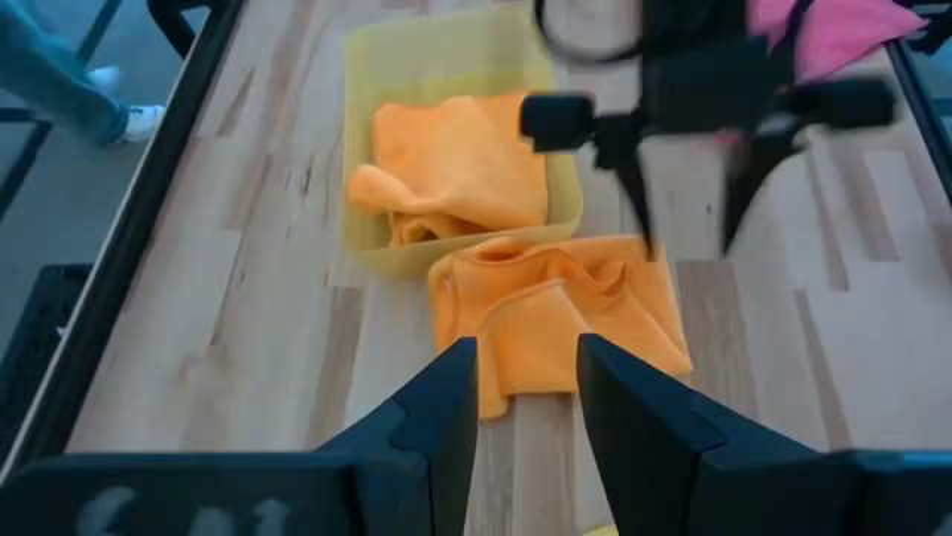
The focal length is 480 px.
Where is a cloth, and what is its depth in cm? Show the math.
Location: (521, 297)
Endpoints: (436, 341), (671, 287)
Span in pixels = sqrt((671 - 436)^2 + (341 - 287)^2) = 241 px
Actual span ≈ 18.5 cm
Depth = focal length * actual span / span in pixels = 480 * 18.5 / 241 = 36.8 cm
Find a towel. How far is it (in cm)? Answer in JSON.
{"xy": [848, 24], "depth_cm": 49.4}
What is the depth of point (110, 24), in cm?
200.3
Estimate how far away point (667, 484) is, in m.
0.07
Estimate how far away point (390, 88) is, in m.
0.51
